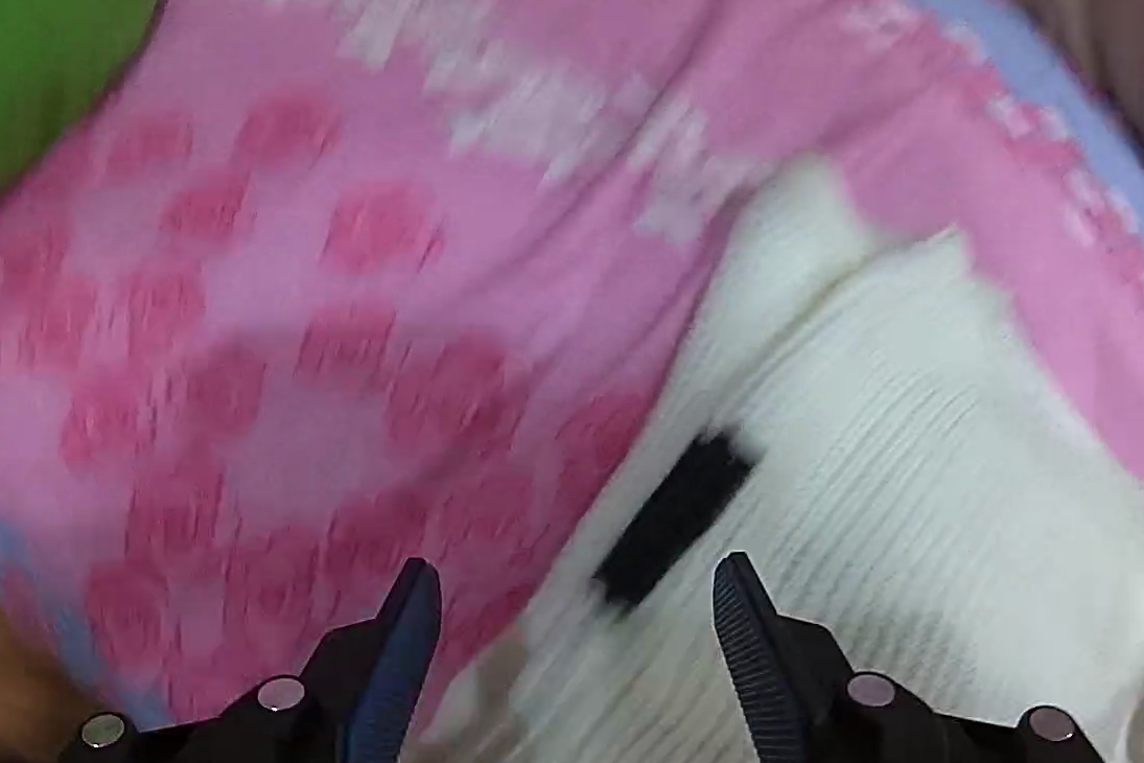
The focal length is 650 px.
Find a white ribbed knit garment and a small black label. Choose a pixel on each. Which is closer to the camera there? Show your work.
White ribbed knit garment: pixel (890, 454), depth ≈ 18.3 cm
Small black label: pixel (671, 522), depth ≈ 16.3 cm
Compare the depths: 16.3 < 18.3
Closer to the camera: small black label
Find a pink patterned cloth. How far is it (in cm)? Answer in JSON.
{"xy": [368, 245], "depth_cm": 19.0}
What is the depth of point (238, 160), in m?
0.180
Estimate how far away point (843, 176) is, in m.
0.281
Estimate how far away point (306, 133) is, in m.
0.193
